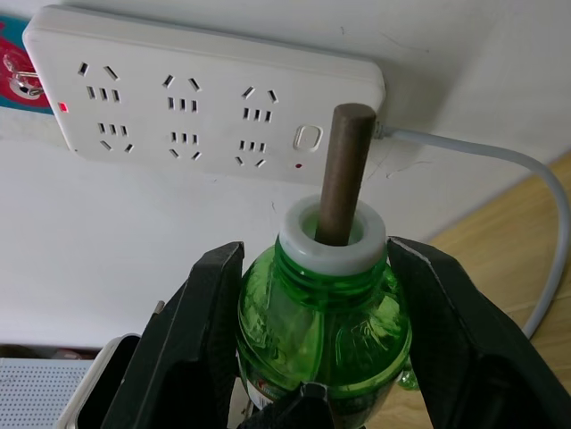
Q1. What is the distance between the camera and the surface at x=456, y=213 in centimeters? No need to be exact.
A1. 36

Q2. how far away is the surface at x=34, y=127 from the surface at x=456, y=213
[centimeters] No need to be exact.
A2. 38

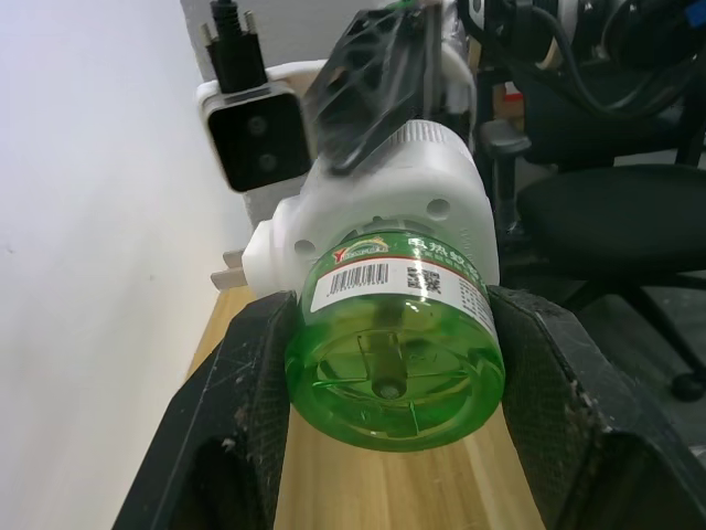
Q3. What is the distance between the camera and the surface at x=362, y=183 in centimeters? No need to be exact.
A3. 10

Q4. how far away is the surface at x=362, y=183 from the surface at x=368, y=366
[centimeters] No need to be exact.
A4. 4

